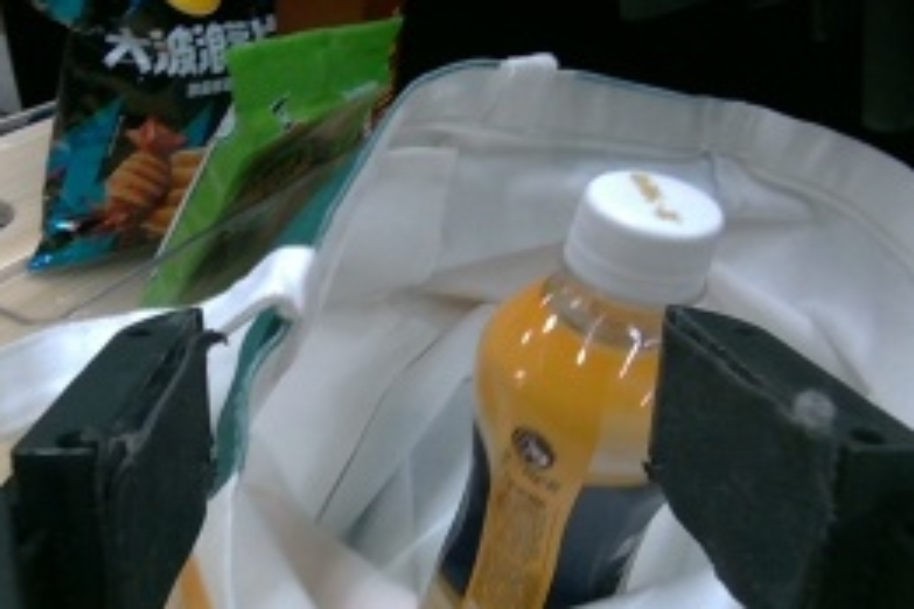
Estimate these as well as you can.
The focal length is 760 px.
If a sensor reports each object's distance from the lens in meters, which reading would be higher, the bottle @ (x=562, y=498) or the green packet @ (x=309, y=78)? Answer: the green packet
Under the rule 'ignore the bottle @ (x=562, y=498) unless it is the farther of it and the green packet @ (x=309, y=78) from the lens', is the bottle @ (x=562, y=498) ignored? Answer: yes
After a horizontal flip of the picture, would the green packet @ (x=309, y=78) sit further to the left or right than the white cap @ (x=646, y=225)? Answer: right
